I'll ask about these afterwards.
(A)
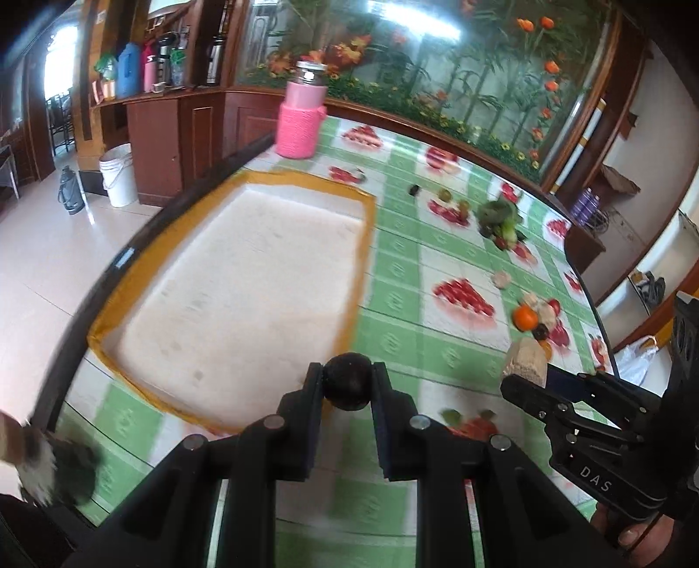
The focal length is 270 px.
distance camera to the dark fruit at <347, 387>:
10.9 cm
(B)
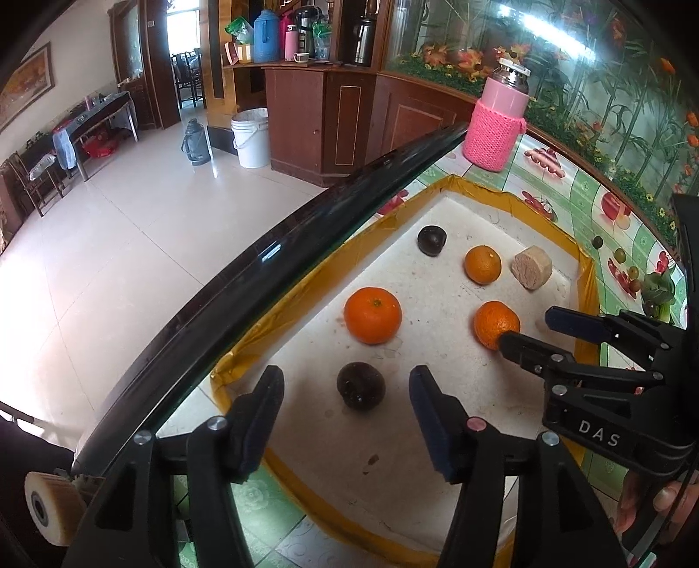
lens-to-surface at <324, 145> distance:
125.6 cm
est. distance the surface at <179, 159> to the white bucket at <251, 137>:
84.3 cm
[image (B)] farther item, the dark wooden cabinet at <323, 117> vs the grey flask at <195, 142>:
the grey flask
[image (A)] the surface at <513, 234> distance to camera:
41.9 cm
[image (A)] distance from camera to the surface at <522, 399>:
13.4 cm
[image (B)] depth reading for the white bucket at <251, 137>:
138.8 cm
